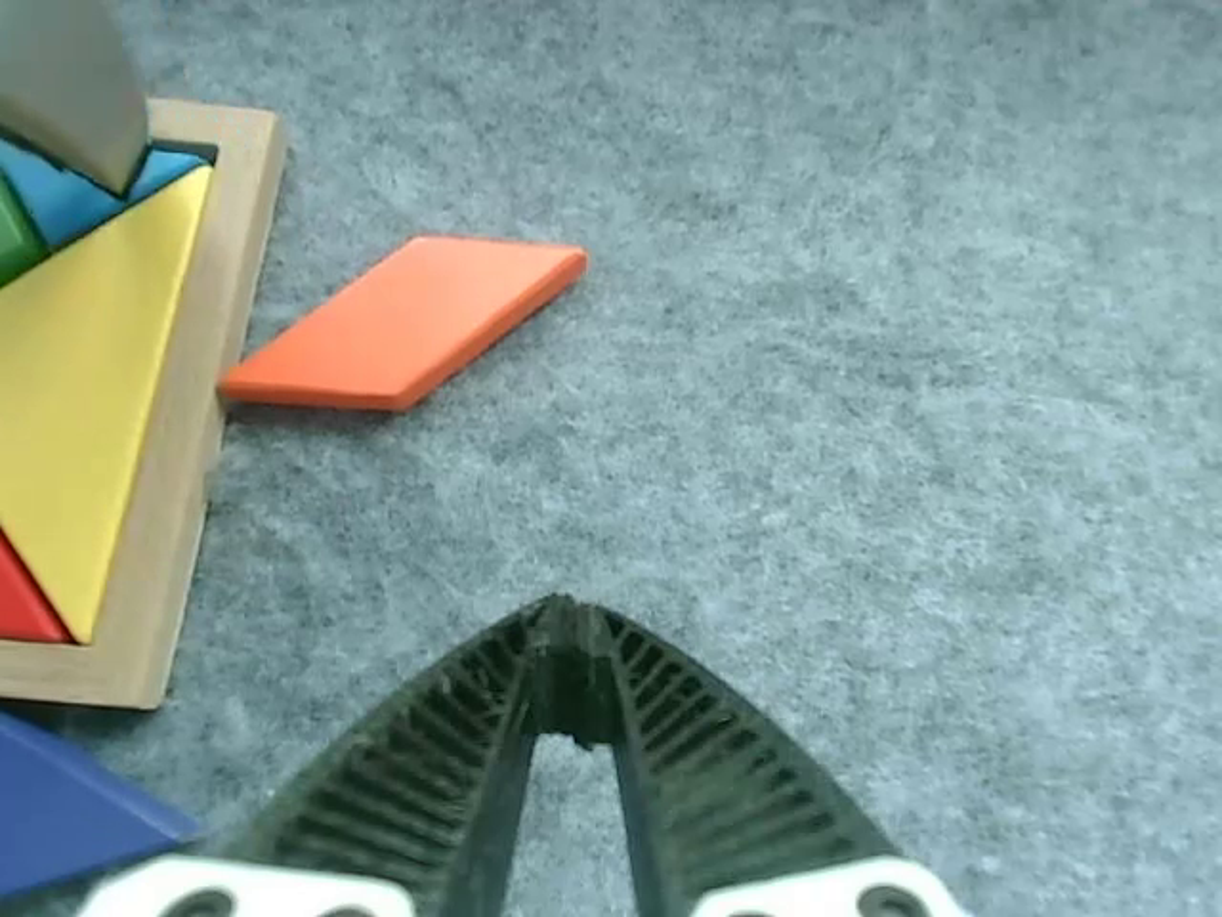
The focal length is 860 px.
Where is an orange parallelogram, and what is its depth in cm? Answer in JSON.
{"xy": [401, 321], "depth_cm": 16.8}
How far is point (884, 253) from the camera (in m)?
0.188
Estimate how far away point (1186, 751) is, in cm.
15.9
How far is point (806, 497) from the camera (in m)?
0.171
